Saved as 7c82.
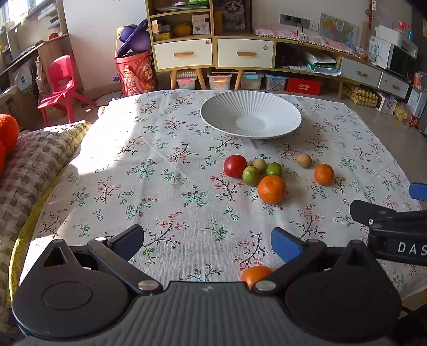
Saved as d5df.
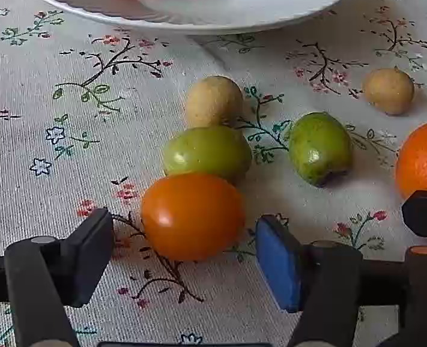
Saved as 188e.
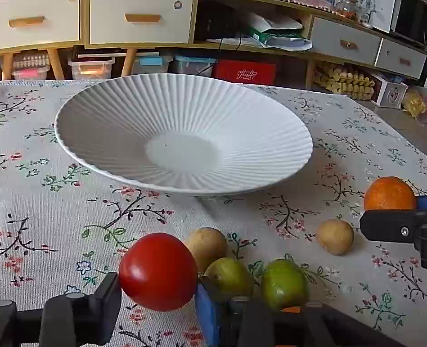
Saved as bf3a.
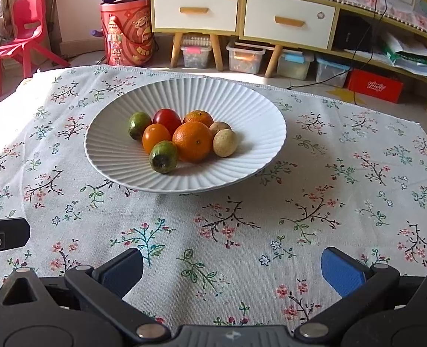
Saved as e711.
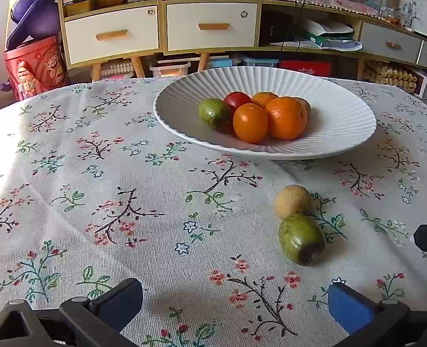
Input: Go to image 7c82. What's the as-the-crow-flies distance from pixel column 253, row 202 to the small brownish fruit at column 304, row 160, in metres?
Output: Around 0.124 m.
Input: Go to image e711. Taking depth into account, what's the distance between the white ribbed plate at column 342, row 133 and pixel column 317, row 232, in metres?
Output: Around 0.121 m.
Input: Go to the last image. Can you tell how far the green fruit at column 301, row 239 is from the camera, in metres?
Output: Around 0.158 m.
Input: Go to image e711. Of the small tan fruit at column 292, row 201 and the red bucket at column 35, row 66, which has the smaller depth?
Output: The small tan fruit.
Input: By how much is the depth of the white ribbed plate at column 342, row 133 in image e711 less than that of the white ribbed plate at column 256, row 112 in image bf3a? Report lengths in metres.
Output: 0.067 m.
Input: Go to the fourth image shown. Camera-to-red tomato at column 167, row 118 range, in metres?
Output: Around 0.290 m.
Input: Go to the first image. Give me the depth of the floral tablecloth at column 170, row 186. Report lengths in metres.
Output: Around 0.305 m.
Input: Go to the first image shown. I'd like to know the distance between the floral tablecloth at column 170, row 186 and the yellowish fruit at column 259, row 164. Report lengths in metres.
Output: Around 0.142 m.
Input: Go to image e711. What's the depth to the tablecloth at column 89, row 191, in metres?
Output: Around 0.216 m.
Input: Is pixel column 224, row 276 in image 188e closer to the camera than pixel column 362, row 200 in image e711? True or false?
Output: True.
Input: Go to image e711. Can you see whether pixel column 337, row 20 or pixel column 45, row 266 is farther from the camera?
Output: Pixel column 337, row 20.
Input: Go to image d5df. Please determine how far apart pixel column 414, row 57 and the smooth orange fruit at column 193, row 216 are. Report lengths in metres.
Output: Around 0.209 m.
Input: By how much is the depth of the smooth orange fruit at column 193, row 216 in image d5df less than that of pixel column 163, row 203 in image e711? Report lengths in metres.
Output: 0.060 m.
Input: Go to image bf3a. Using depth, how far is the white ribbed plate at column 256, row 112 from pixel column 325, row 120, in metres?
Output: Around 0.128 m.
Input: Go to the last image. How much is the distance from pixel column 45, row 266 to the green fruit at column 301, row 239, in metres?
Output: Around 0.162 m.
